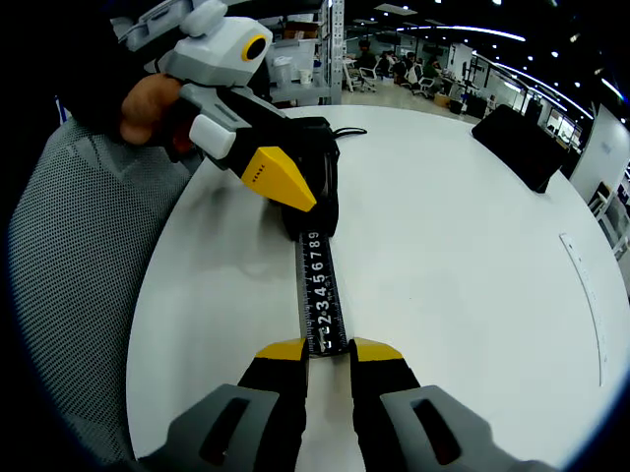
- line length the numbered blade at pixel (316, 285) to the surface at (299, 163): 8.2 centimeters.
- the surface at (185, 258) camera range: 16.5 centimeters.
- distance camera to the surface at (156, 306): 13.3 centimeters.
